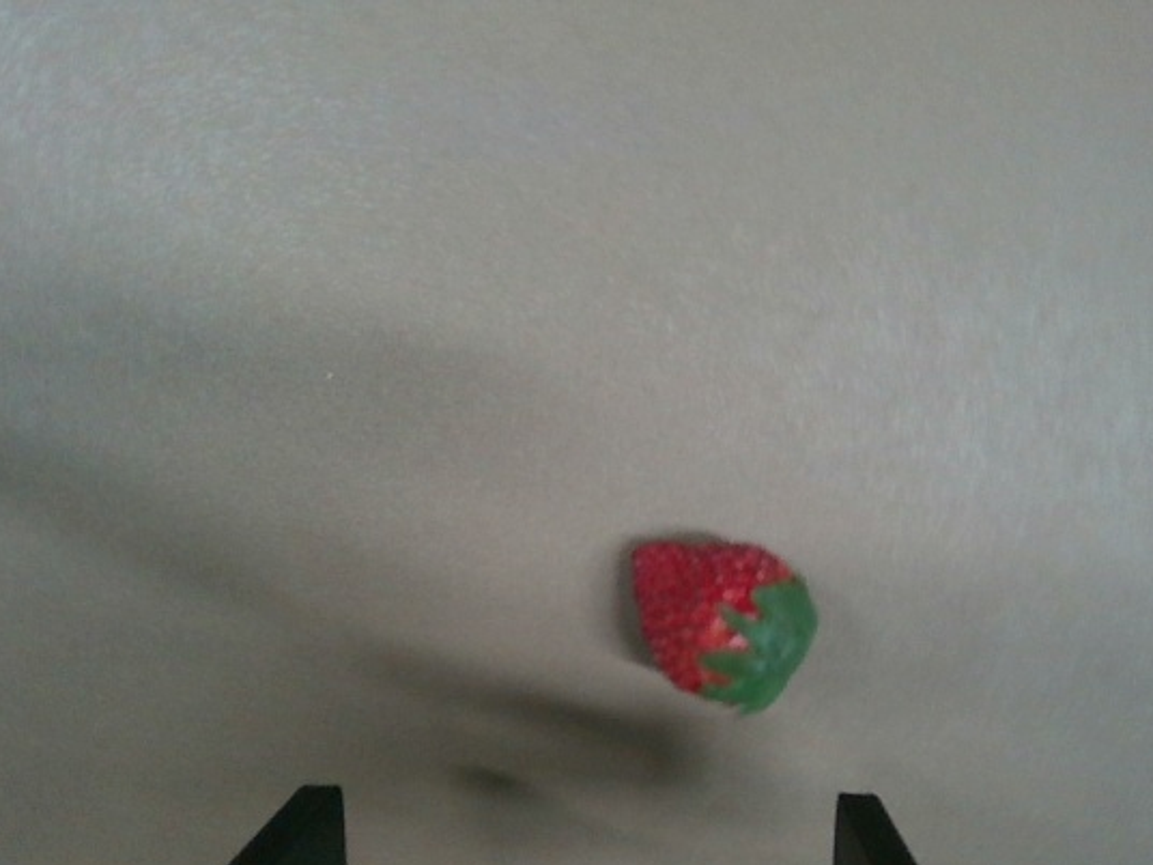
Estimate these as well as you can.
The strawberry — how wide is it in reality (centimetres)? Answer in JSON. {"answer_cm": 3.2}
